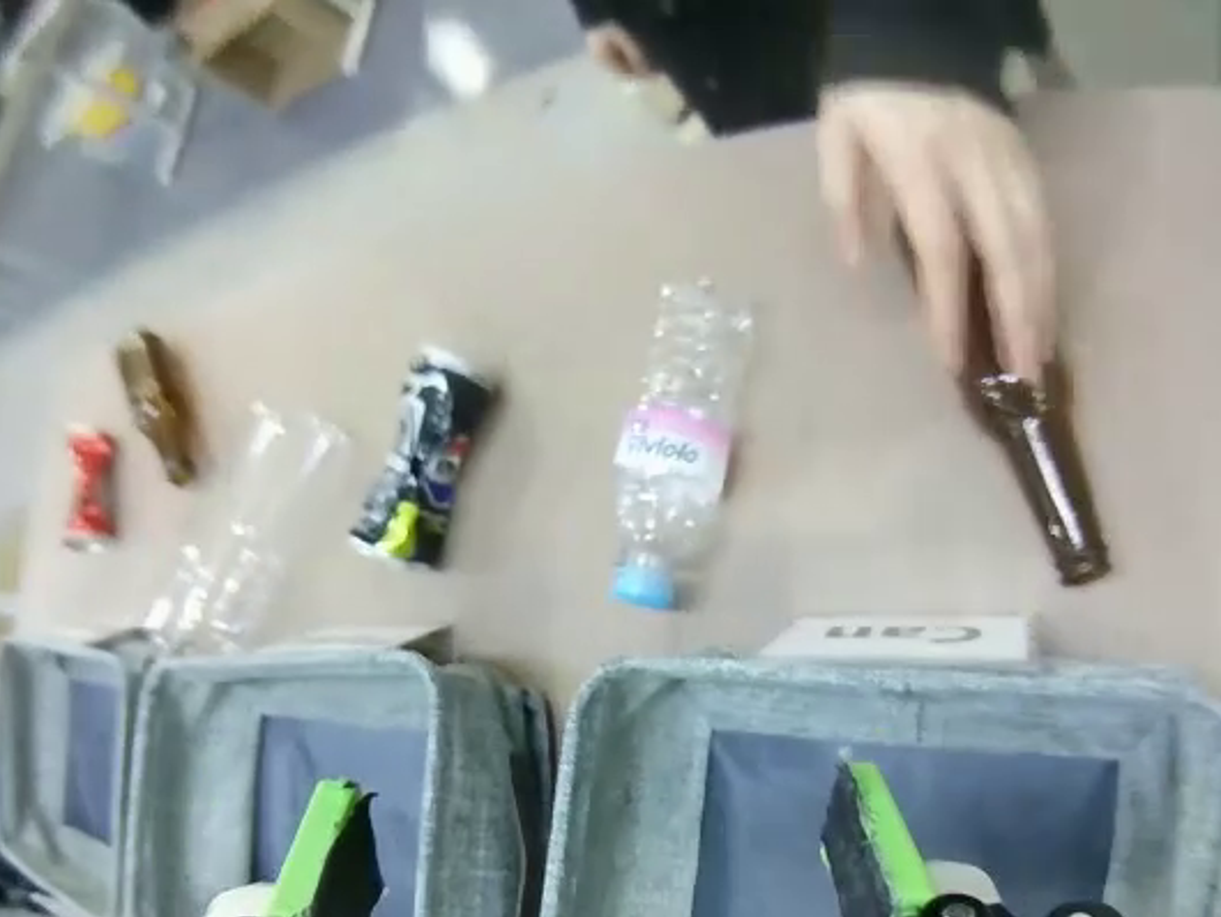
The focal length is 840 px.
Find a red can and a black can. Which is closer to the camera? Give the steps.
Red can: pixel (86, 484), depth ≈ 72.4 cm
Black can: pixel (425, 457), depth ≈ 49.2 cm
Comparison: 49.2 < 72.4
Answer: black can
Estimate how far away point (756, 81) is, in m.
0.497
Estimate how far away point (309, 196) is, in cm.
202.8
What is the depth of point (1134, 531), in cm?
32.7
